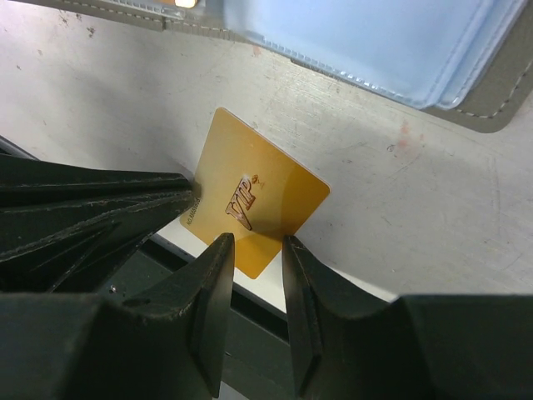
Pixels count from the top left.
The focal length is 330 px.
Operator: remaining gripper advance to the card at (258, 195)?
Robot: 0.4 inches
